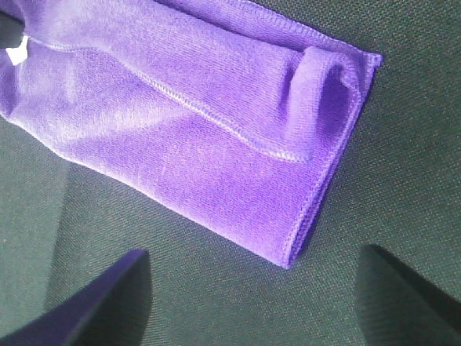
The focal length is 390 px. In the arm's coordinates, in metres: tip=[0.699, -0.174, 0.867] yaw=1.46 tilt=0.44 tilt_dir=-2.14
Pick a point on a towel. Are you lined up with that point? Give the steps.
Towel: at (218, 106)
Where the gripper would land: (323, 199)
Error right in the image ≈ -0.058 m
Error up in the image ≈ 0.051 m
Image right, in the arm's axes = (cos(yaw), sin(yaw)) = (cos(1.46), sin(1.46)) = (0.111, 0.994)
Image up, in the arm's axes = (-sin(yaw), cos(yaw)) = (-0.994, 0.111)
Move = error right * image right + error up * image up = -0.058 * (0.111, 0.994) + 0.051 * (-0.994, 0.111) = (-0.057, -0.052) m
New position = tip + move = (0.699, -0.174) + (-0.057, -0.052) = (0.642, -0.226) m
Distance to move = sqrt((-0.057)^2 + (-0.052)^2) = 0.077 m
Lined up (within 0.02 m)? 0.077 >= 0.02, so no
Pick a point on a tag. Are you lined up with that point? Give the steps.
Tag: at (18, 54)
Where the gripper would land: (323, 199)
Error right in the image ≈ -0.214 m
Error up in the image ≈ 0.084 m
Image right, in the arm's axes = (cos(yaw), sin(yaw)) = (cos(1.46), sin(1.46)) = (0.111, 0.994)
Image up, in the arm's axes = (-sin(yaw), cos(yaw)) = (-0.994, 0.111)
Move = error right * image right + error up * image up = -0.214 * (0.111, 0.994) + 0.084 * (-0.994, 0.111) = (-0.107, -0.203) m
New position = tip + move = (0.699, -0.174) + (-0.107, -0.203) = (0.592, -0.377) m
Distance to move = sqrt((-0.107)^2 + (-0.203)^2) = 0.229 m
Lined up (within 0.02 m)? 0.229 >= 0.02, so no
